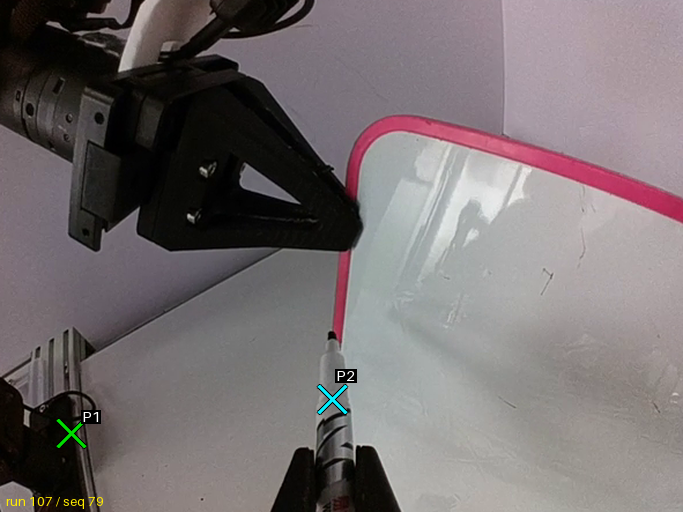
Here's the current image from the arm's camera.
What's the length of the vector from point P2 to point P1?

42 centimeters

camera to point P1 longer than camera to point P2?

yes

